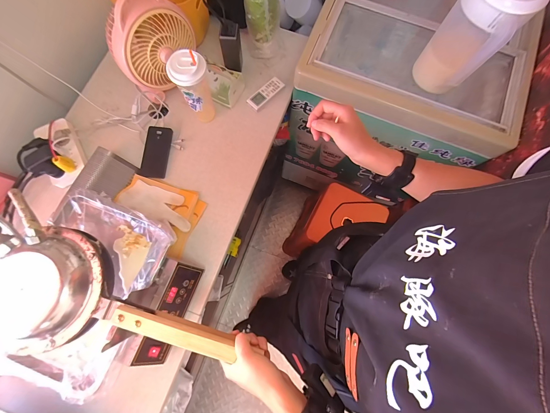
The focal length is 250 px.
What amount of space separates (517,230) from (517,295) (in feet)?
0.183

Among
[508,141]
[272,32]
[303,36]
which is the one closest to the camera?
[508,141]

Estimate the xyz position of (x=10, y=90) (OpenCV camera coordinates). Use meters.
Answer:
(-0.712, -0.312, 0.669)

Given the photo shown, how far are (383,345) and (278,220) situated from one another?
124.2 cm

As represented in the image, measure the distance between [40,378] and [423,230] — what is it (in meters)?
0.701

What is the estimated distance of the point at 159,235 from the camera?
1.771 feet

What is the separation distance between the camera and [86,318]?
39.2cm

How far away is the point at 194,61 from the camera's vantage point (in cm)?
55.1

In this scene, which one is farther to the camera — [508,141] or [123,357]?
[508,141]

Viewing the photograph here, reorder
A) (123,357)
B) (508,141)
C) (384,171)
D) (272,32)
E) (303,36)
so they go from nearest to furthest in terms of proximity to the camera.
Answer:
(384,171) → (123,357) → (508,141) → (272,32) → (303,36)

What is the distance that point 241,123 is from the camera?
0.746m

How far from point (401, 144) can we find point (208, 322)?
1198mm

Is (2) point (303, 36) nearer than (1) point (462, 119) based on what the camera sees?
No

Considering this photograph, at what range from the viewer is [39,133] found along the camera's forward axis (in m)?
0.672

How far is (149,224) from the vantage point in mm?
546

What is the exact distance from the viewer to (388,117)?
2.265ft

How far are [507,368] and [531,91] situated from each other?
814 millimetres

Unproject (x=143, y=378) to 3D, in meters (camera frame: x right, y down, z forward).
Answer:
(-0.305, 0.396, 0.579)

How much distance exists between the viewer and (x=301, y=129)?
3.014ft

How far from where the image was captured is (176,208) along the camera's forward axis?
0.663 meters

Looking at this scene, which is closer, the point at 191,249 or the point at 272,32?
the point at 191,249

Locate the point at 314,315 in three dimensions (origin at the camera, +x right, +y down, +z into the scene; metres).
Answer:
(0.070, 0.196, 0.454)

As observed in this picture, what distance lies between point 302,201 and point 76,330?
48.63 inches
